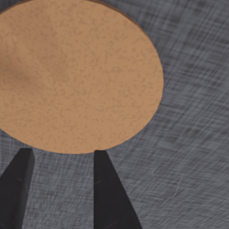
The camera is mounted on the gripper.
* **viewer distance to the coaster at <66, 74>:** 4.7 in
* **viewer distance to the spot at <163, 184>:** 8.0 in
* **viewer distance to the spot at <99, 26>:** 4.1 in
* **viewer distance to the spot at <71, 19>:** 4.0 in
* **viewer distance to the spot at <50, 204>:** 8.7 in
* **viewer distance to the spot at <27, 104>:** 5.1 in
